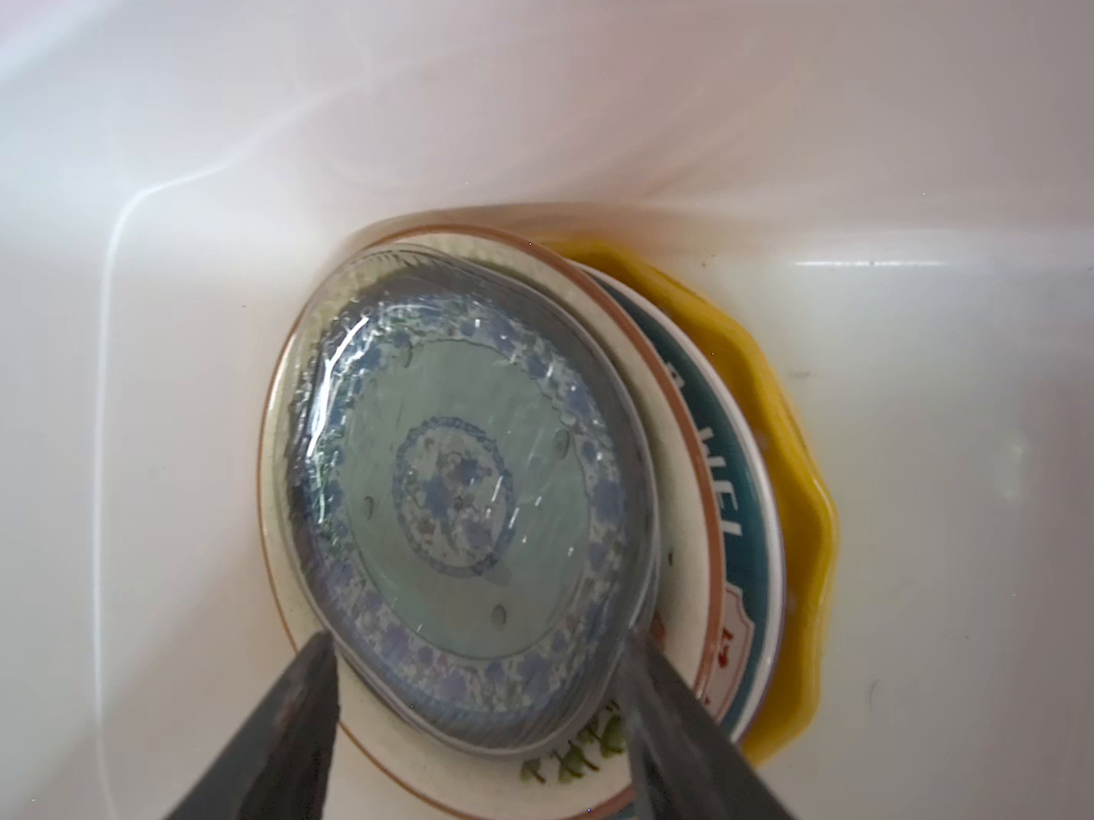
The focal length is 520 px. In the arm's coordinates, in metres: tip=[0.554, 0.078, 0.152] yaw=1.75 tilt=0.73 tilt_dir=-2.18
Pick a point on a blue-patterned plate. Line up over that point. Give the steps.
Blue-patterned plate: pixel (452, 488)
Spot straight below the gripper: (605, 554)
Gap right in the image ~ -0.060 m
Gap up in the image ~ 0.011 m
Image right, in the arm's axes = (cos(yaw), sin(yaw)) = (cos(1.75), sin(1.75)) = (-0.178, 0.984)
Image up, in the arm's axes = (-sin(yaw), cos(yaw)) = (-0.984, -0.178)
Move = gap right * image right + gap up * image up = -0.060 * (-0.178, 0.984) + 0.011 * (-0.984, -0.178) = (0.000, -0.061) m
Target = tip + move = (0.554, 0.078) + (0.000, -0.061) = (0.554, 0.017) m
Length of the move = sqrt(0.000**2 + (-0.061)**2) = 0.061 m
Already lined up (within 0.02 m)? 0.061 >= 0.02, so no
